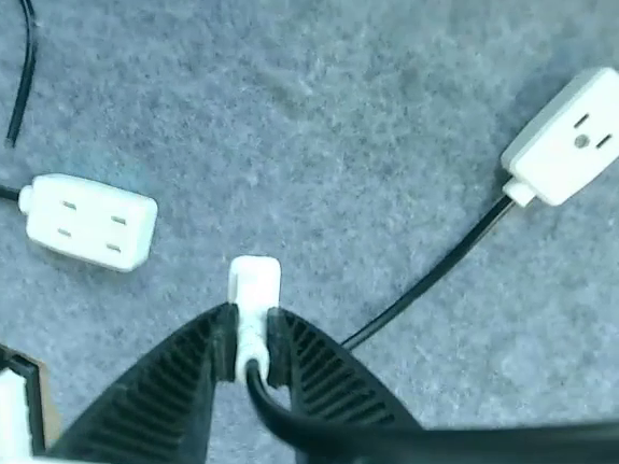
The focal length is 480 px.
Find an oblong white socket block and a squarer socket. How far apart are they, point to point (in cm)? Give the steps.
Oblong white socket block: pixel (92, 220), depth ≈ 20.1 cm
Squarer socket: pixel (566, 136), depth ≈ 18.5 cm
Difference across the image ≈ 19.0 cm
Depth difference = 20.1 - 18.5 = 1.6 cm
Distance = √(difference across the image² + depth difference²) = √(19.0² + 1.6²) = 19.1 cm
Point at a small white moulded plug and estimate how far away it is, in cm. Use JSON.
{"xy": [254, 280], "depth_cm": 14.0}
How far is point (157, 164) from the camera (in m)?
0.21
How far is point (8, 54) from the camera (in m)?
0.21
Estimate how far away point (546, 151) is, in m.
0.19
